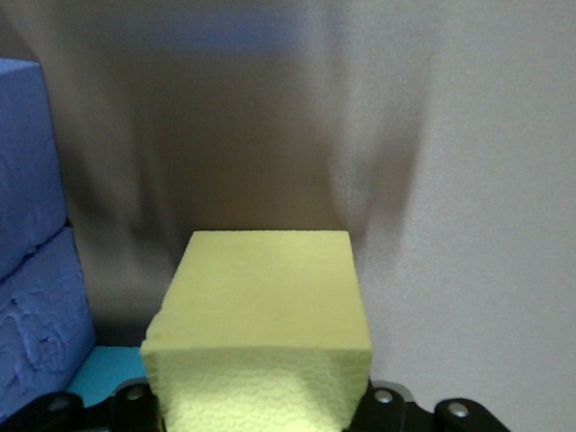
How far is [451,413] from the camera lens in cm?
10.4

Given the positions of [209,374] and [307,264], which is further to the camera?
[307,264]

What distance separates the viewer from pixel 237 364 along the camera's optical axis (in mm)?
102

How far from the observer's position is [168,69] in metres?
0.131

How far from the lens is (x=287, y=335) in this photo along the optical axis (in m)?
0.103

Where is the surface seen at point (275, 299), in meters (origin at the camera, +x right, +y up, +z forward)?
(-0.004, -0.024, 0.116)

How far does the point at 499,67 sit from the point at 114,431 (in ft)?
0.487

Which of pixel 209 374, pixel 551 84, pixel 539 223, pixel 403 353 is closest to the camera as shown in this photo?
pixel 209 374

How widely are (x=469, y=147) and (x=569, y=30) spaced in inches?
1.72

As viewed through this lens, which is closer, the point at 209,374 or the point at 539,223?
the point at 209,374

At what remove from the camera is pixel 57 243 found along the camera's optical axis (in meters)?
0.149

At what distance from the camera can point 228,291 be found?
12.0cm

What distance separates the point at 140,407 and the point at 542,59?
158 millimetres

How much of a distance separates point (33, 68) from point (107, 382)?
0.125 m

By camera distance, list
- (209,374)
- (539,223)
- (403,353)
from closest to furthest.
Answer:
(209,374), (539,223), (403,353)

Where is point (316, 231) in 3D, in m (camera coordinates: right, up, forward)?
(0.011, -0.006, 0.155)

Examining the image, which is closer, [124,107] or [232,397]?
[232,397]

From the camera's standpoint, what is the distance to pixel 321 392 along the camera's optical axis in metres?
0.106

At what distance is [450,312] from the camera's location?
0.171 m

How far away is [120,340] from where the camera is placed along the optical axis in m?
0.187

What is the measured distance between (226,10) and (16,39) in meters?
0.068

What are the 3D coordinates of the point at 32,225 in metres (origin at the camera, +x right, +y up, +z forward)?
(-0.085, -0.003, 0.135)

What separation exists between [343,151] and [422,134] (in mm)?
27
